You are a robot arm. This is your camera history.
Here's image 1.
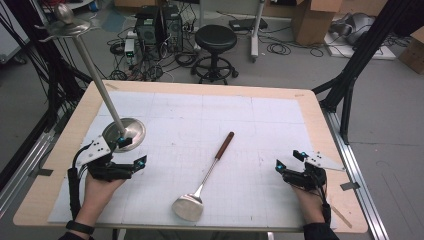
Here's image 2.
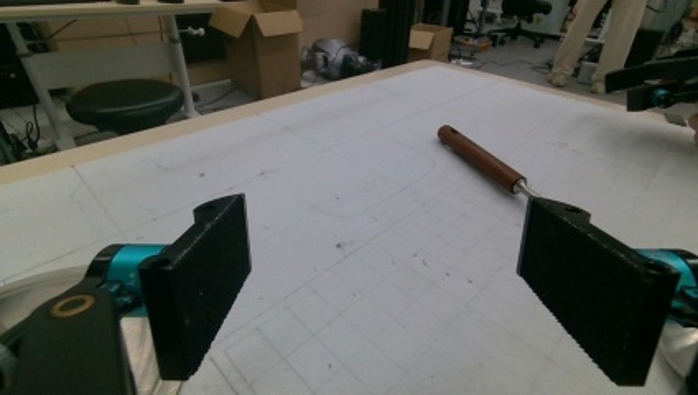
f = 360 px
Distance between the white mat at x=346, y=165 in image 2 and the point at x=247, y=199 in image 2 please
10.2 cm
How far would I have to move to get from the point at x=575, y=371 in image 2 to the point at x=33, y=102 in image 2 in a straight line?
289.2 cm
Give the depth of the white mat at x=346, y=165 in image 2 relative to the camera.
34.6 cm
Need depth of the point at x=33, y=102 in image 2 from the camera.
214.1 cm
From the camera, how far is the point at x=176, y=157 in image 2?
34.8 cm
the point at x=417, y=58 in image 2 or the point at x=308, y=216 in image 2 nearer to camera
the point at x=308, y=216 in image 2
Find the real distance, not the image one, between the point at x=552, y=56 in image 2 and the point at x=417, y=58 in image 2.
217.3 cm
